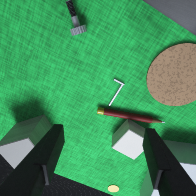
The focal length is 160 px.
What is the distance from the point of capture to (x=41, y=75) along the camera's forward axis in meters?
0.232

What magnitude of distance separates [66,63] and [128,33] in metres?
0.089

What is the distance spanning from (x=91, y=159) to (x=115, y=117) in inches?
4.11

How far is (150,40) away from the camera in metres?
0.196

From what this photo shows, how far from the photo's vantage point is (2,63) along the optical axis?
0.230 meters

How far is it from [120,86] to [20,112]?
0.164 meters

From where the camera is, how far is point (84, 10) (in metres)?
0.188

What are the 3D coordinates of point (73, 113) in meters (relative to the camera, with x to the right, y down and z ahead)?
(-0.038, 0.024, 0.257)

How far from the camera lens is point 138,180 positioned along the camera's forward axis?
0.318 meters

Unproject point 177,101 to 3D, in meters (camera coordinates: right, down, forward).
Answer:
(0.114, 0.005, 0.226)

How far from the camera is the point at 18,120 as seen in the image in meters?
0.275

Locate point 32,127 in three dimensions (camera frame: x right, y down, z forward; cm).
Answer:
(-9.3, 4.2, 23.7)

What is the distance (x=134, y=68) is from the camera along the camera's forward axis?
0.214m

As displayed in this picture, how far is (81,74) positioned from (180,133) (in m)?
0.182

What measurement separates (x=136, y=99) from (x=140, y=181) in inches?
7.27

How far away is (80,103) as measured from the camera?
24.7 centimetres

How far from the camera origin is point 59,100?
24.9 centimetres
